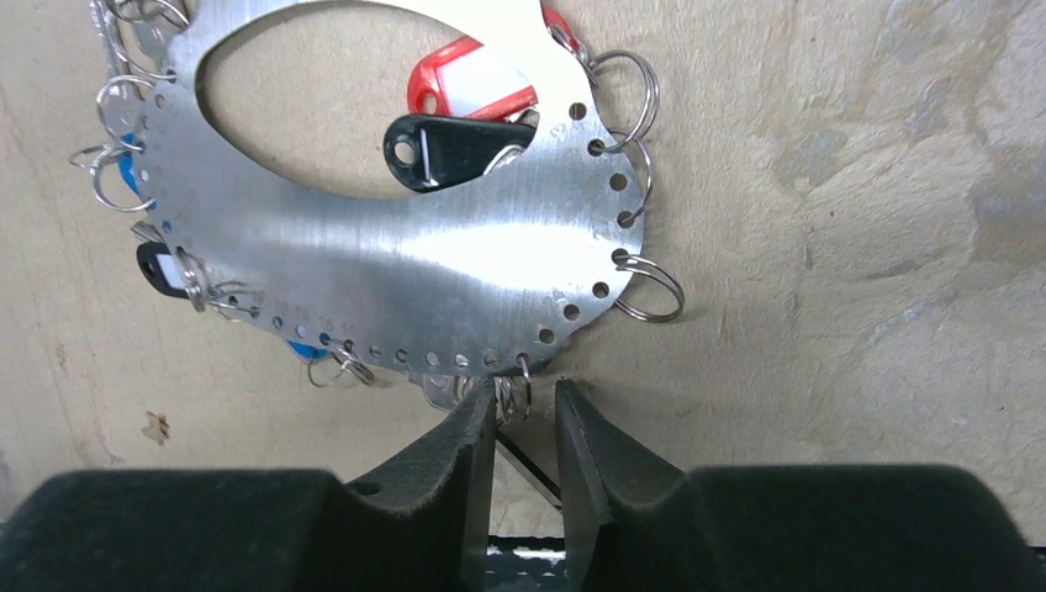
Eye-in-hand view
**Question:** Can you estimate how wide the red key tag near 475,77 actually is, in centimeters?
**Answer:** The width across the red key tag near 475,77 works out to 1.9 centimeters.

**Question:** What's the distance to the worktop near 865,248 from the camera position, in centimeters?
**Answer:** The range from the camera to the worktop near 865,248 is 12.4 centimeters.

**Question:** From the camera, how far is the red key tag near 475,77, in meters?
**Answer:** The red key tag near 475,77 appears at a camera distance of 0.139 meters.

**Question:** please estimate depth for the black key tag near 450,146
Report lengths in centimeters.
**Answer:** The range from the camera to the black key tag near 450,146 is 14.1 centimeters.

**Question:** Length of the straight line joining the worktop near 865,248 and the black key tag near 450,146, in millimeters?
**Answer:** The distance of the worktop near 865,248 from the black key tag near 450,146 is about 105 millimeters.

